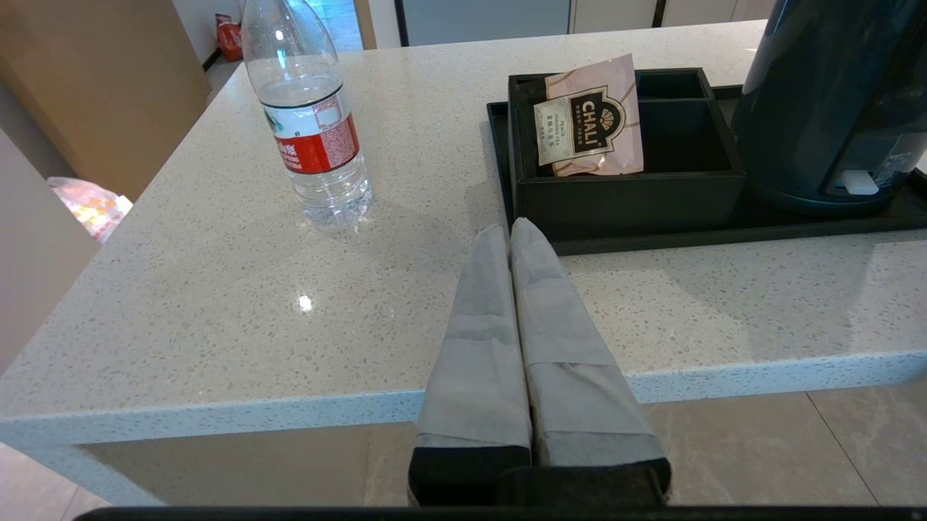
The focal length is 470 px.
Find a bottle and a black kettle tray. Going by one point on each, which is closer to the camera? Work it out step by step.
Bottle: pixel (291, 58), depth ≈ 29.8 cm
Black kettle tray: pixel (757, 223), depth ≈ 38.3 cm
Depths: 29.8 < 38.3
Closer to the camera: bottle
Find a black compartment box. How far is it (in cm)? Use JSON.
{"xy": [681, 196], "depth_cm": 34.2}
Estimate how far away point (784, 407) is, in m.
1.151
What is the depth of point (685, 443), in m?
1.113
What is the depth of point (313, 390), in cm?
30.0
